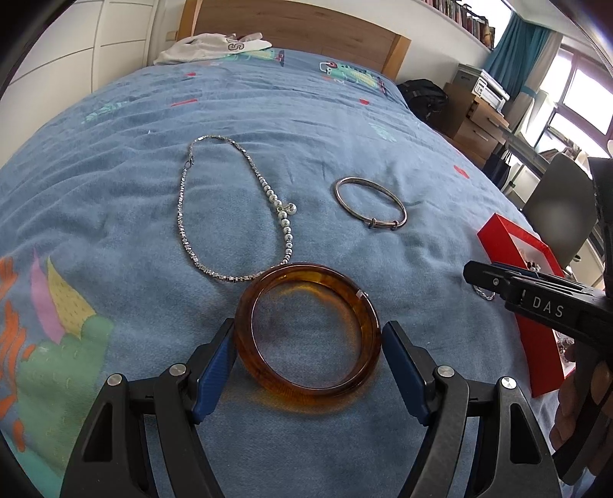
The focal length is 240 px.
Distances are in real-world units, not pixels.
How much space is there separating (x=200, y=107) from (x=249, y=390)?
1.114 feet

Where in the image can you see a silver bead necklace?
[233, 207]

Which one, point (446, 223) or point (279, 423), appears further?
point (446, 223)

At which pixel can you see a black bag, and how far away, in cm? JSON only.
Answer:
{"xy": [423, 95], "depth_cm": 115.6}

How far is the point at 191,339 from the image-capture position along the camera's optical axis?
0.307ft

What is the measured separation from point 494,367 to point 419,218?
0.14 meters

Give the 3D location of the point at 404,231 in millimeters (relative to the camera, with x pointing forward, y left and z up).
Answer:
(182, -76, 25)

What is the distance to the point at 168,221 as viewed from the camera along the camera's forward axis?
4.94 inches

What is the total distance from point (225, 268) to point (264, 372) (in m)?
0.06

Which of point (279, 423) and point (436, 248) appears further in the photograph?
point (436, 248)

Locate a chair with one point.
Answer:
[555, 191]

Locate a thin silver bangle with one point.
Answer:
(369, 202)

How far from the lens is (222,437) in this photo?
0.239 ft

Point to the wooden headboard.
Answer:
(299, 23)

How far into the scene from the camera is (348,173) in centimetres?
21.5

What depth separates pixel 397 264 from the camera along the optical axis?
0.16 m

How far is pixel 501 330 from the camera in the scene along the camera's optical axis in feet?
0.47

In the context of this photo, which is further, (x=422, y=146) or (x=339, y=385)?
(x=422, y=146)

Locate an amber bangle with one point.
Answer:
(306, 333)

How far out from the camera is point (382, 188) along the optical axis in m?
0.22

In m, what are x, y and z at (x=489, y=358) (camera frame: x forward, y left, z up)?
(0.125, -0.130, -0.071)

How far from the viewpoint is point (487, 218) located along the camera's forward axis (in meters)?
0.29

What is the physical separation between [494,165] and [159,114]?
6.118 ft
